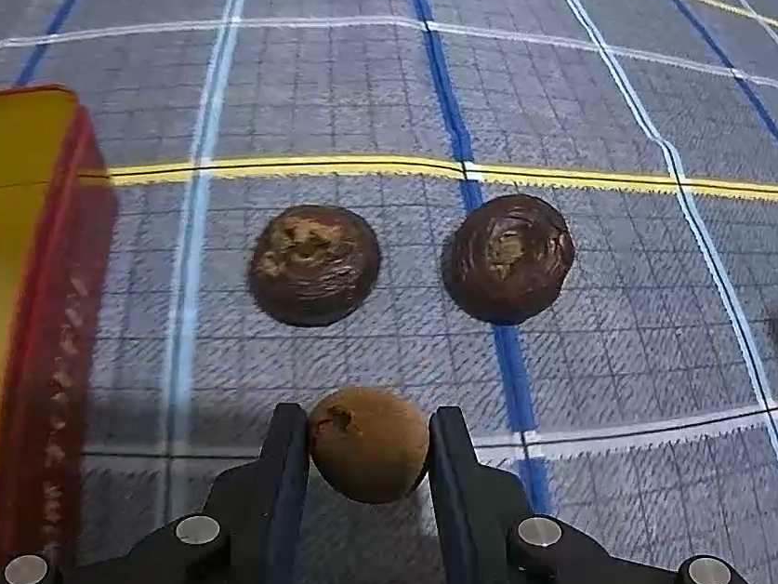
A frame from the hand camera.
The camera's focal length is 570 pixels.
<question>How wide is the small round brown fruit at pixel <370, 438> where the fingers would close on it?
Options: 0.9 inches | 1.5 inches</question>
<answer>0.9 inches</answer>
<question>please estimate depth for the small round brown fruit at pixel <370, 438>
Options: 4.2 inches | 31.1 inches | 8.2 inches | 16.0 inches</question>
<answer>4.2 inches</answer>
